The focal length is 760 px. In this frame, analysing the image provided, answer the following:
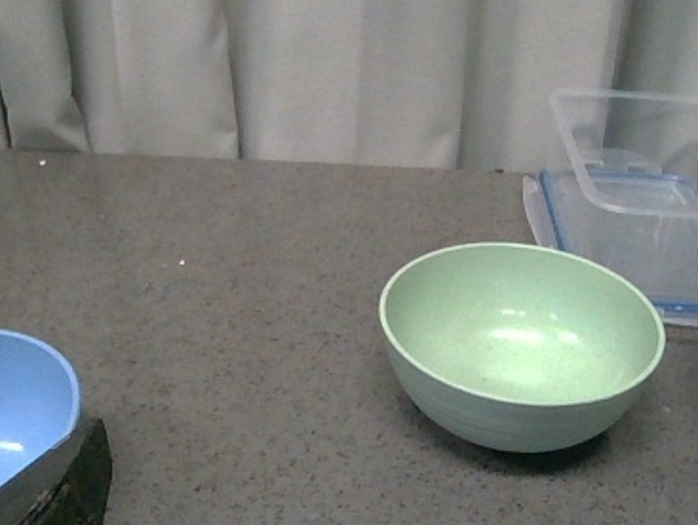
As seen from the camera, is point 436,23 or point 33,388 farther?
point 436,23

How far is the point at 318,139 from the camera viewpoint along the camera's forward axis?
2.207ft

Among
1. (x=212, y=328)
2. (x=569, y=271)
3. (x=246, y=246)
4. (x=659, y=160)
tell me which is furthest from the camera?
(x=659, y=160)

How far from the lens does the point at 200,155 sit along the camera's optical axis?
0.692 metres

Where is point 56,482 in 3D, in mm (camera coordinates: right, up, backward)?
(-33, -25, -84)

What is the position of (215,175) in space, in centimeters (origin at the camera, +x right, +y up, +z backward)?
(-11.7, 7.6, -66.6)

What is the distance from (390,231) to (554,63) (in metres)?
0.206

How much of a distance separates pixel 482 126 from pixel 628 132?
125 mm

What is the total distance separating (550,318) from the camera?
0.424 metres

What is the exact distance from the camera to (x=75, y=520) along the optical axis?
88mm

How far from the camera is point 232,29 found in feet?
2.087

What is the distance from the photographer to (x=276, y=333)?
18.00 inches

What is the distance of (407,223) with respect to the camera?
1.917ft

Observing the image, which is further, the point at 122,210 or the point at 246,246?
the point at 122,210

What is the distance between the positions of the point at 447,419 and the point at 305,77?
384 mm

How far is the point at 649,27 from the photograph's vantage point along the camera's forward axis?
0.633 meters

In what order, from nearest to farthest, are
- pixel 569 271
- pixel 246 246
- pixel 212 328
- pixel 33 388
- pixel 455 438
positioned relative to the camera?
pixel 33 388
pixel 455 438
pixel 569 271
pixel 212 328
pixel 246 246

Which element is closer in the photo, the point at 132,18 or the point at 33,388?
the point at 33,388

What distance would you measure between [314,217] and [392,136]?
0.403ft

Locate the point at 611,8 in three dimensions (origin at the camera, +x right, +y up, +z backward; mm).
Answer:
(208, 201, -600)

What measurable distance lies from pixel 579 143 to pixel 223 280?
340mm

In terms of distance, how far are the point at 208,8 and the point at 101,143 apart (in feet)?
0.589

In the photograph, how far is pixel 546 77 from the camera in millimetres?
635
